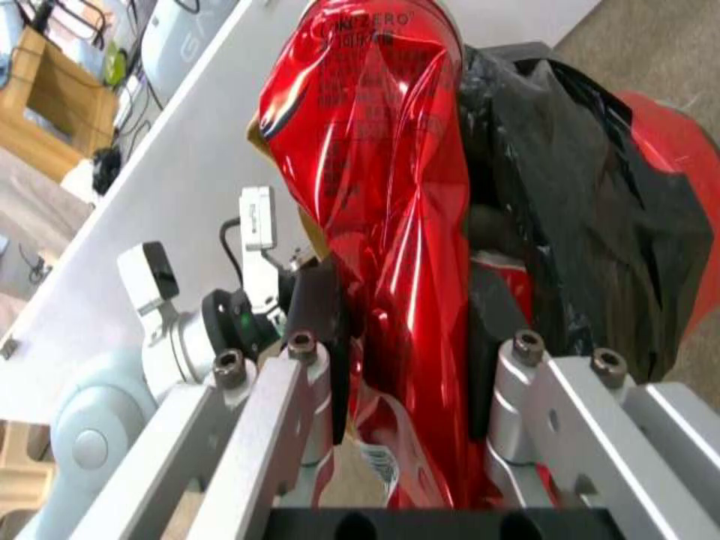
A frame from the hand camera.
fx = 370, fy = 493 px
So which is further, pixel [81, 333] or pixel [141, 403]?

pixel [81, 333]

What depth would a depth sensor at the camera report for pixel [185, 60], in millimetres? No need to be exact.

849

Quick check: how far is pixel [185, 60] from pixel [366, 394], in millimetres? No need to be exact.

935

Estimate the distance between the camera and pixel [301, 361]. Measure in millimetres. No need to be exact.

83

